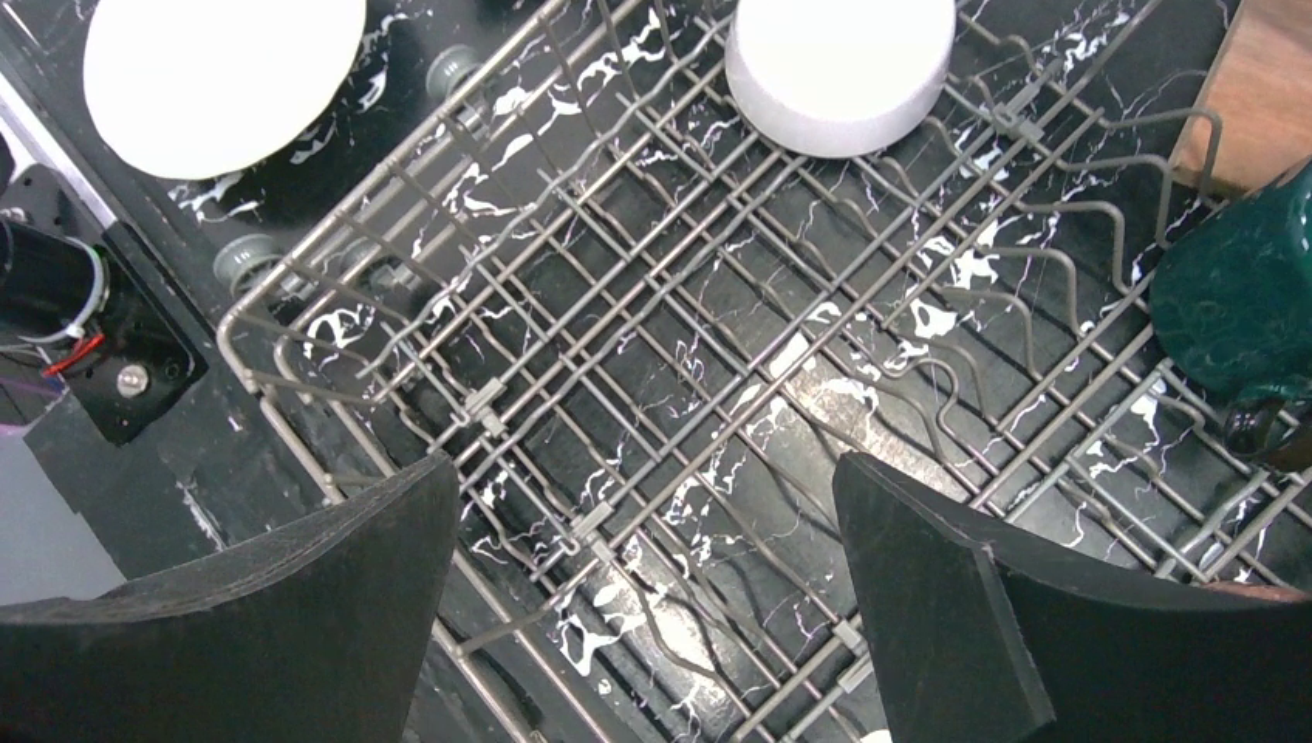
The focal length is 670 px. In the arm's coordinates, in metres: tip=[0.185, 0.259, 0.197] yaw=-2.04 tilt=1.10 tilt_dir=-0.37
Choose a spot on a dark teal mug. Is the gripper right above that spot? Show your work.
Dark teal mug: at (1232, 285)
Going straight down, the gripper lands at: (717, 497)
Offset right in the image: about 0.202 m
Offset up in the image: about 0.073 m
Image right, in the arm's axes = (cos(yaw), sin(yaw)) = (cos(-2.04), sin(-2.04)) = (-0.452, -0.892)
Image up, in the arm's axes = (-sin(yaw), cos(yaw)) = (0.892, -0.452)
Move = offset right * image right + offset up * image up = 0.202 * (-0.452, -0.892) + 0.073 * (0.892, -0.452) = (-0.026, -0.213) m
Target = tip + move = (0.185, 0.259) + (-0.026, -0.213) = (0.159, 0.046) m
Distance to move = sqrt((-0.026)^2 + (-0.213)^2) = 0.215 m
Lined up (within 0.02 m)? 0.215 >= 0.02, so no
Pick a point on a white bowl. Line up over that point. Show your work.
White bowl: at (836, 62)
Going straight down, the gripper lands at: (717, 497)
Offset right in the image: about 0.062 m
Offset up in the image: about 0.183 m
Image right, in the arm's axes = (cos(yaw), sin(yaw)) = (cos(-2.04), sin(-2.04)) = (-0.452, -0.892)
Image up, in the arm's axes = (-sin(yaw), cos(yaw)) = (0.892, -0.452)
Move = offset right * image right + offset up * image up = 0.062 * (-0.452, -0.892) + 0.183 * (0.892, -0.452) = (0.135, -0.138) m
Target = tip + move = (0.185, 0.259) + (0.135, -0.138) = (0.320, 0.121) m
Distance to move = sqrt(0.135^2 + (-0.138)^2) = 0.193 m
Lined up before moving (within 0.02 m)? 0.193 >= 0.02, so no
